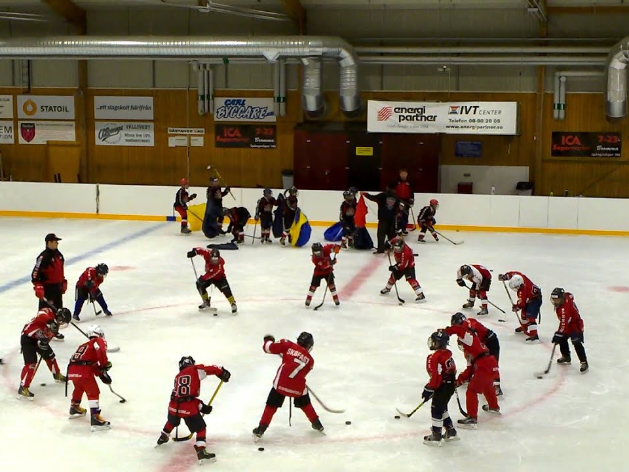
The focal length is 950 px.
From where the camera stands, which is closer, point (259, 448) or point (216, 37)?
point (259, 448)

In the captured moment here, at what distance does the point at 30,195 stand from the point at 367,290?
10860 mm

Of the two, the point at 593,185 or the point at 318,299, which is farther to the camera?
the point at 593,185

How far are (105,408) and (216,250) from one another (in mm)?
3648

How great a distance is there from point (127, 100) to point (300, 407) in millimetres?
18243

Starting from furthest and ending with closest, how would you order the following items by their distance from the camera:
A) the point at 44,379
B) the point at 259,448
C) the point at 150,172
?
the point at 150,172
the point at 44,379
the point at 259,448

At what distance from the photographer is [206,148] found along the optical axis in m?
24.5

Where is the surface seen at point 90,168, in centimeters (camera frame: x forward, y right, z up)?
(2509, -593, 179)

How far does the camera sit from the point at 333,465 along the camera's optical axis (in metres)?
7.35

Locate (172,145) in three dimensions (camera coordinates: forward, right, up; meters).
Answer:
(24.65, -3.67, 2.33)

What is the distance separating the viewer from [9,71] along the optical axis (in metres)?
25.0

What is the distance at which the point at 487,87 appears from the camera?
22946 mm

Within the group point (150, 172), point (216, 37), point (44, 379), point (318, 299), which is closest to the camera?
point (44, 379)

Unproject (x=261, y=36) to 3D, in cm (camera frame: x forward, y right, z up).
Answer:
(2095, -116, 438)

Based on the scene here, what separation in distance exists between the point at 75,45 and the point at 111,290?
9.44 m

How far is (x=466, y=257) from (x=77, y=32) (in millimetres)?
12636

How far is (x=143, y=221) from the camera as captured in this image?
21.1 m

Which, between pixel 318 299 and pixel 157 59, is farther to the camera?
pixel 157 59

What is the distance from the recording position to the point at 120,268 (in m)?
15.5

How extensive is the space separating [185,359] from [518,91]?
17.2 metres

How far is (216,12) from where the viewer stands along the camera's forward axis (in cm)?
2361

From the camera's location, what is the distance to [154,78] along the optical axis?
24.5 metres

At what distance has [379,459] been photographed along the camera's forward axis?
294 inches
